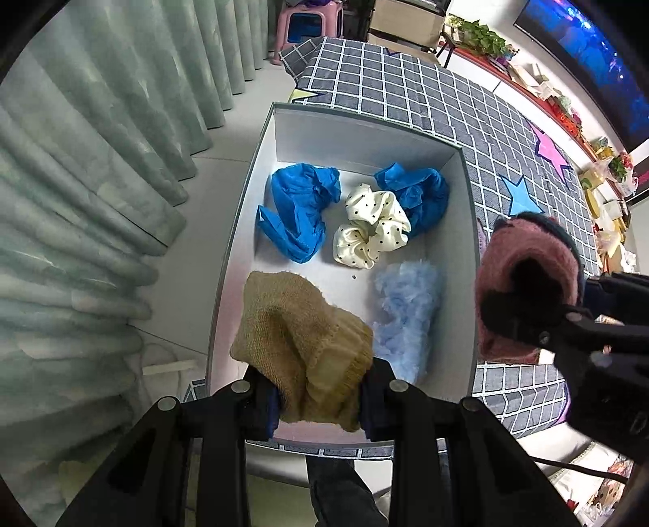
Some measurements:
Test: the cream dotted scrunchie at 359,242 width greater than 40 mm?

yes

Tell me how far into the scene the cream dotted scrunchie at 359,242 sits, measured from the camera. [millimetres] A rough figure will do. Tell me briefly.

The camera is separated from the cream dotted scrunchie at 359,242 by 242 mm.

